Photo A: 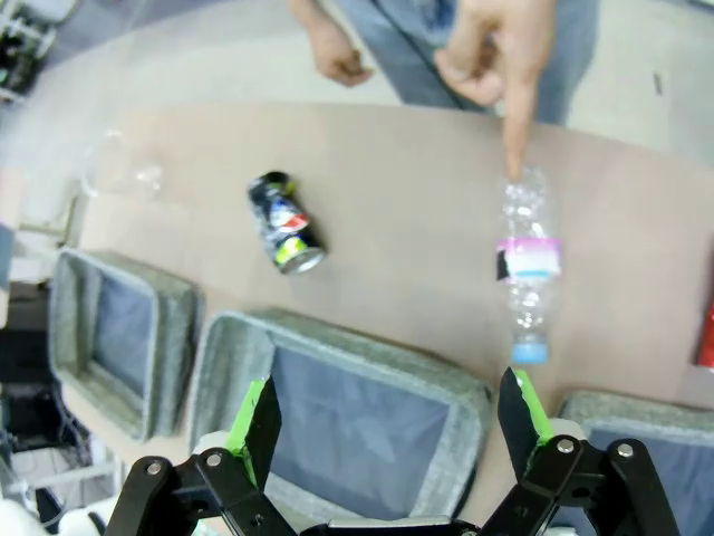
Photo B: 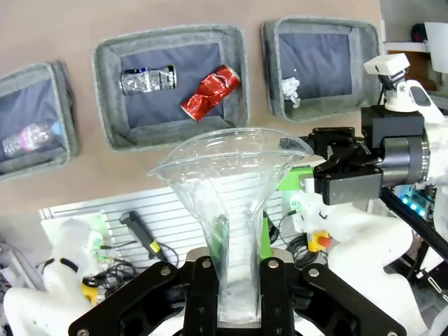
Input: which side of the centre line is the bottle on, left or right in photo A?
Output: right
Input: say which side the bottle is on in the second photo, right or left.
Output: left
